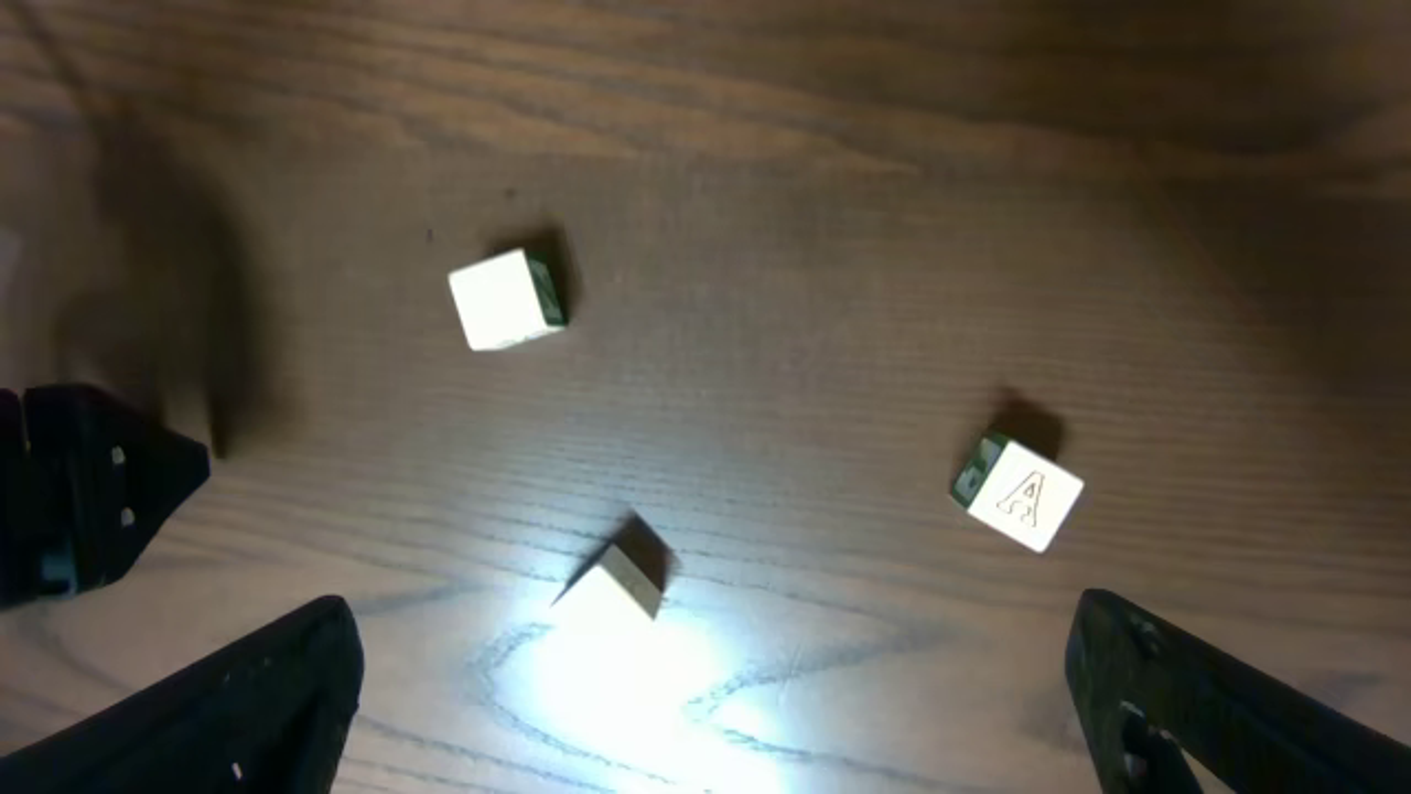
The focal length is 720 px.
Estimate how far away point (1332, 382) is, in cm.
26.7
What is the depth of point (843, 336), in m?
0.282
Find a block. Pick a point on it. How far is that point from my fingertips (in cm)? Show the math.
Where the fingertips would meet: pixel (697, 657), depth ≈ 9.5 cm
Block: pixel (1017, 492), depth ≈ 25.0 cm
Ahead = object depth - fingertip depth = 25.0 - 9.5 = 15.5 cm
Right of the fingertips ≈ 11.2 cm
Down from the fingertips ≈ 0.0 cm
Distance = √(ahead² + right² + down²) = √(15.5² + 11.2² + 0.0²) = 19.1 cm
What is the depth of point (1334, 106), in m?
0.262
